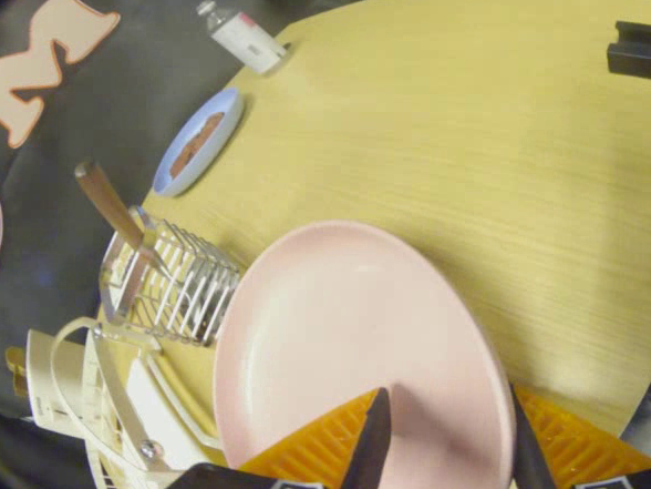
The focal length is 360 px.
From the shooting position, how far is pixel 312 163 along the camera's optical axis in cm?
30.6

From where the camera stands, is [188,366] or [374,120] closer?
[374,120]

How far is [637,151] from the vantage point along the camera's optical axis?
0.119 m

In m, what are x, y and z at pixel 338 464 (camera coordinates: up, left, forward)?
(-0.074, 0.003, 0.091)

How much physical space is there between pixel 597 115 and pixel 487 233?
3.93 inches

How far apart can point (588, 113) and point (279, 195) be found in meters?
0.250

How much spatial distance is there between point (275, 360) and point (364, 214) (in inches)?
4.85

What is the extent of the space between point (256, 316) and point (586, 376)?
8.01 inches

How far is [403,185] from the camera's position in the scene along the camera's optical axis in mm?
216

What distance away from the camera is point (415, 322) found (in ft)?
0.505

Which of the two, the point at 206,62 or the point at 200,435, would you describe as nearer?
the point at 200,435

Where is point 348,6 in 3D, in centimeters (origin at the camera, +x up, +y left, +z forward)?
(52.3, 1.2, 56.1)

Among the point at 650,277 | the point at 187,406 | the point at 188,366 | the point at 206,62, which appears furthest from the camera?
the point at 206,62

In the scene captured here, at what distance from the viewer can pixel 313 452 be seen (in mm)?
99

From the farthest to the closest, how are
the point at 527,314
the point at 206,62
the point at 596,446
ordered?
1. the point at 206,62
2. the point at 527,314
3. the point at 596,446

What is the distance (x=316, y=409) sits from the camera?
0.621 ft

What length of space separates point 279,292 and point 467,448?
15.7 cm

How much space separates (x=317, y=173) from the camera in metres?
0.293

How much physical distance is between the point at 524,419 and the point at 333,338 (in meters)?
0.118

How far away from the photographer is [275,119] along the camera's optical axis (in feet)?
1.387

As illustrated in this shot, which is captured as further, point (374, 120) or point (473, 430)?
point (374, 120)

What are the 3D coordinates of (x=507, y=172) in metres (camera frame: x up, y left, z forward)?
(0.045, -0.092, 0.168)

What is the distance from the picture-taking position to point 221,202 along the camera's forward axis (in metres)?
0.403
